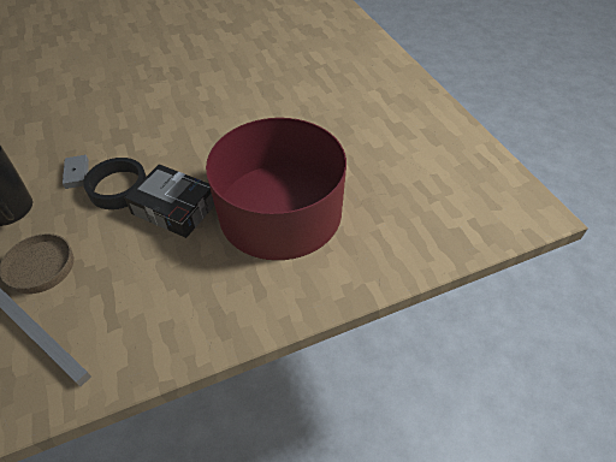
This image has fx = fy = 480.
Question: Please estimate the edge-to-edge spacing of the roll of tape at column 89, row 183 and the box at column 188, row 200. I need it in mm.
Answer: 9 mm.

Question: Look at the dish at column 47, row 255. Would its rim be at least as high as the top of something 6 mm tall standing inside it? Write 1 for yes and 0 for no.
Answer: 1

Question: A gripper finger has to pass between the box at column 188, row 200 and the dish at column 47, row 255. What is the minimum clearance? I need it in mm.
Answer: 97 mm.

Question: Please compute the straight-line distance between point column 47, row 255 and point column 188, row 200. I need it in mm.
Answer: 214 mm.

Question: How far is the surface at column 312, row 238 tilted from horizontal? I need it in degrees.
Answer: 89 deg.

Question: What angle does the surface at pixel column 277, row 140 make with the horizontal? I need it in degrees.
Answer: 89 deg.

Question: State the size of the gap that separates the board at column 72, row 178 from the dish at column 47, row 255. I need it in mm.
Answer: 107 mm.

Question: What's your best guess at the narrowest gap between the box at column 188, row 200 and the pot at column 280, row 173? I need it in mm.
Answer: 6 mm.

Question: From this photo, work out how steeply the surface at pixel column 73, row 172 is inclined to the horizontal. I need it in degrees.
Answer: 1 deg.

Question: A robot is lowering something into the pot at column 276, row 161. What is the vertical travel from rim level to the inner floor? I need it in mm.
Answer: 94 mm.

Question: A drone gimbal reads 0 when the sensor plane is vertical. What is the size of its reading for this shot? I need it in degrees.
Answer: 51 deg.

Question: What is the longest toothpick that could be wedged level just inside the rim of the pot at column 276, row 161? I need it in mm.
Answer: 189 mm.

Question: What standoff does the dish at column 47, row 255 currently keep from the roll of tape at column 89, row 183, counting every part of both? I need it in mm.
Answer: 77 mm.

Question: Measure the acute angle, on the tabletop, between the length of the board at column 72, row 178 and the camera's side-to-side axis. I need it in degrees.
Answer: 76 deg.

